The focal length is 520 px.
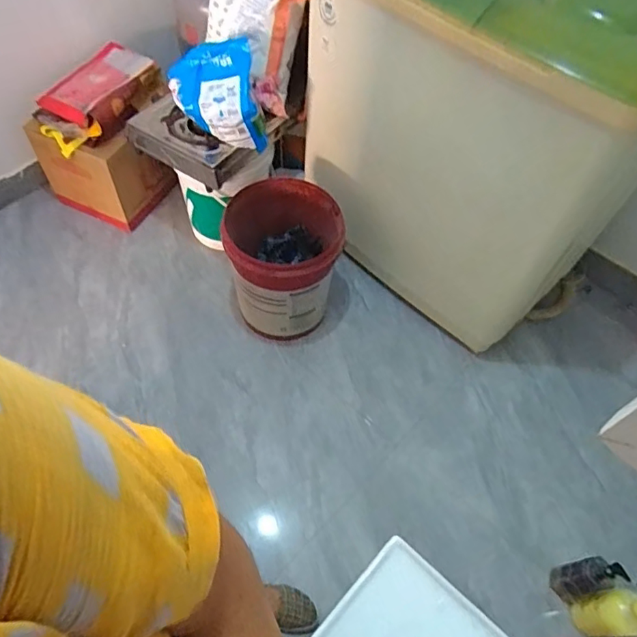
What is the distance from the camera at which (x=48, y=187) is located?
1.751 metres

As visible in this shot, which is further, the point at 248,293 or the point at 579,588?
the point at 248,293

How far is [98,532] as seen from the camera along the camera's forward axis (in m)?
0.188

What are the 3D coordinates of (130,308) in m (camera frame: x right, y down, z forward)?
(-0.549, -0.026, 1.503)

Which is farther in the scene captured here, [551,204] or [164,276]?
[164,276]

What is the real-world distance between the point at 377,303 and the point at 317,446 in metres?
0.493

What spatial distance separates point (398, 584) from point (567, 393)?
116.1cm

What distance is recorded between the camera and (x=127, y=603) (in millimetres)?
210

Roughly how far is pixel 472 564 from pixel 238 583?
1082 mm

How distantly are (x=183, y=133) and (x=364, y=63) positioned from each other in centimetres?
52.4

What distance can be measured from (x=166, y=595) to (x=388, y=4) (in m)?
1.178

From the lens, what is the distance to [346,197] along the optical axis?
1563 millimetres

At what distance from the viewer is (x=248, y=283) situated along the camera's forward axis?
131.5cm

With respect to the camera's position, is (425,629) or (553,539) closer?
(425,629)

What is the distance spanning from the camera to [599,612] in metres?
1.082

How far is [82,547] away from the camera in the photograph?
0.183m

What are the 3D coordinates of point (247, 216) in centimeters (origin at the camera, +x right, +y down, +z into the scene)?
(-19.4, -27.6, 142.6)

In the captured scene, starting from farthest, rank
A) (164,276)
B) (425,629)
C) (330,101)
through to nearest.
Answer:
(164,276) > (330,101) > (425,629)

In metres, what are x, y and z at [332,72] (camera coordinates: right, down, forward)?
(0.033, -0.611, 1.331)

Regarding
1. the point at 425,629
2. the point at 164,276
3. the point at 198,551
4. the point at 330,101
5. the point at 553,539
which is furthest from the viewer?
the point at 164,276

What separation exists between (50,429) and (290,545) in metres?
1.153

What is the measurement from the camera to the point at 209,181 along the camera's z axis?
4.549 ft

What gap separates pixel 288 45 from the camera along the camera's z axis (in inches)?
52.58
